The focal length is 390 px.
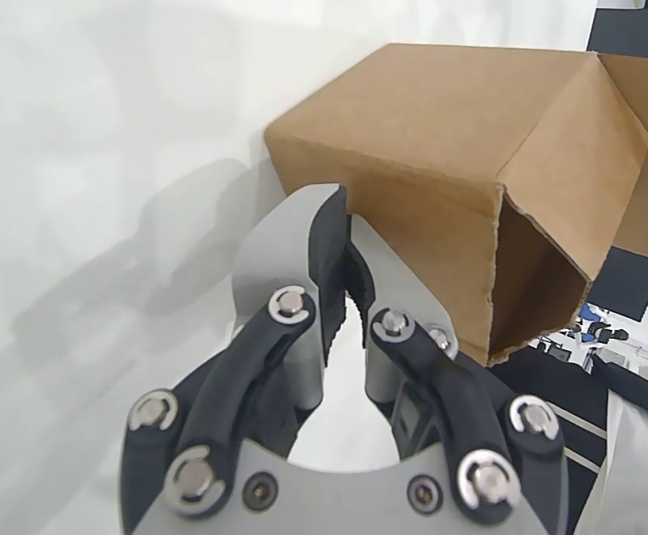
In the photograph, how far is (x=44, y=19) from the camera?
2.93 inches

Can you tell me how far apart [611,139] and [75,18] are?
0.143 m

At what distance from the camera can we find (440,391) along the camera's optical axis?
7.2 cm

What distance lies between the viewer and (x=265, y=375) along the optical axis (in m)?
0.073

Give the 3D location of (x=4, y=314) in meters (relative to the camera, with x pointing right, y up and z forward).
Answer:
(-0.073, -0.011, 0.091)

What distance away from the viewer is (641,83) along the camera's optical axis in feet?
0.348

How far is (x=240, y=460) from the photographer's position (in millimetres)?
65

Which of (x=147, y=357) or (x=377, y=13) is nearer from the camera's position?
(x=147, y=357)

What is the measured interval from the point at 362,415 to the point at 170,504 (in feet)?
0.757

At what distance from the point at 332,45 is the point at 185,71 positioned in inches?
2.42

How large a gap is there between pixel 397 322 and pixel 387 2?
140 millimetres

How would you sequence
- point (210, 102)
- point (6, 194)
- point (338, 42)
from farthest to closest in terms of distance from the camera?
1. point (338, 42)
2. point (210, 102)
3. point (6, 194)

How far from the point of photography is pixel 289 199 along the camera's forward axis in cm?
9.9

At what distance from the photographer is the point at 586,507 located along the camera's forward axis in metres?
0.601

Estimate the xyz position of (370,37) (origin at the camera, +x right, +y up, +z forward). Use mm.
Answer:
(19, 95, 149)

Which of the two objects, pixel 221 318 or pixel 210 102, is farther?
pixel 221 318

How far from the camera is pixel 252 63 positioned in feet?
0.374

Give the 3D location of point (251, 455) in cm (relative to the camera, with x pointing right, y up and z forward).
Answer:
(-1.2, -3.0, 6.6)

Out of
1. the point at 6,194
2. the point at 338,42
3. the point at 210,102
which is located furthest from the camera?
the point at 338,42

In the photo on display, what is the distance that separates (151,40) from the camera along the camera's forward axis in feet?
0.299

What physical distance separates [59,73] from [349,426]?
245 mm

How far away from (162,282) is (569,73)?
0.136 meters

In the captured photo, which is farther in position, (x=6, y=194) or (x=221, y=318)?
(x=221, y=318)
